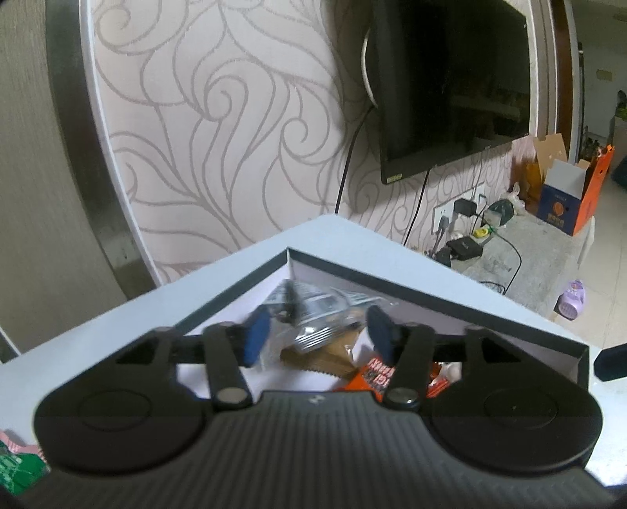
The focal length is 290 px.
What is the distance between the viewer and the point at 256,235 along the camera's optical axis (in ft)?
1.736

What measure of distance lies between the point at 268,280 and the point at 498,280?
0.756 metres

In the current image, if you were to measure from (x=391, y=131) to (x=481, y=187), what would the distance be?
0.641 meters

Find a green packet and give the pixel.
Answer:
[18,470]

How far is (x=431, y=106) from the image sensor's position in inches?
21.09

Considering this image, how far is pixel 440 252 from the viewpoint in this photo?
883 mm

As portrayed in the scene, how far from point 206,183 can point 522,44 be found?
1.175m

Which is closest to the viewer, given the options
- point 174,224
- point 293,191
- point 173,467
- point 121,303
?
point 173,467

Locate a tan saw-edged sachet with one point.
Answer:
(318, 358)

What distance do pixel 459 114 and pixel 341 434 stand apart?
2.431ft

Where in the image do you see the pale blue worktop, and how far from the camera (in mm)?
[98, 341], 250 mm

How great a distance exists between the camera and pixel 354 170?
23.39 inches

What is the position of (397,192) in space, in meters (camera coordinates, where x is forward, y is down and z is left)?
(0.690, -0.121, -0.196)

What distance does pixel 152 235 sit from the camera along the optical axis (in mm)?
418

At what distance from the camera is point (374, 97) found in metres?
0.471

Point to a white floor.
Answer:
(431, 292)

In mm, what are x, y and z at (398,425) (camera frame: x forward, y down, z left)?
(46, 35, -15)

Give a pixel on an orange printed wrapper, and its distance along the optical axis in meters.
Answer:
[370,378], 0.176 meters

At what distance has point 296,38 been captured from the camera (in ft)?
1.364

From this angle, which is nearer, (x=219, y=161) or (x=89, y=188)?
(x=89, y=188)

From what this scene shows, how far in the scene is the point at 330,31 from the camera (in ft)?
1.442

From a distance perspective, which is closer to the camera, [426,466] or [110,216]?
[426,466]
